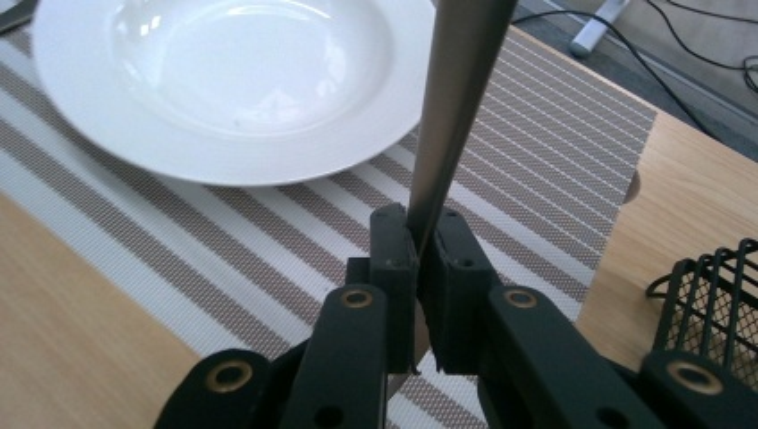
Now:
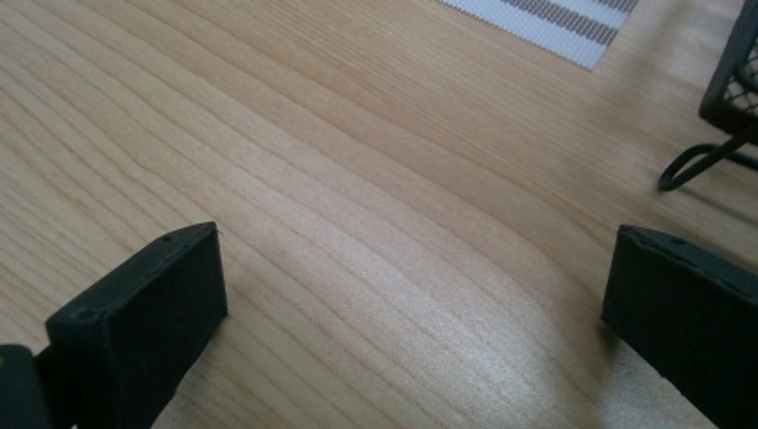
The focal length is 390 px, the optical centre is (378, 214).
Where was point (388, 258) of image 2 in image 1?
out of view
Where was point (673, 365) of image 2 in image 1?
on the gripper
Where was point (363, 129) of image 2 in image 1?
out of view
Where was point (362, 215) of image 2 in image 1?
out of view
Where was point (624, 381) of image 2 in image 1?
out of view
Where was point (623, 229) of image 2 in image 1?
on the gripper
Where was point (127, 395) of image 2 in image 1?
on the gripper
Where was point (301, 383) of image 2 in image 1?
out of view
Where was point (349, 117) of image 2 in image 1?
out of view
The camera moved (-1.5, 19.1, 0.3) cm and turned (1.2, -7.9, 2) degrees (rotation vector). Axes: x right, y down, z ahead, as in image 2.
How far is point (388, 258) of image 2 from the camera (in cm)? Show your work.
Same point in image 1: out of view, so can't triangulate
Depth by eye ≈ 10.6 cm
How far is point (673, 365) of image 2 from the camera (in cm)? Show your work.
Same point in image 1: it moves with the camera, so can't triangulate
Depth by eye ≈ 6.9 cm
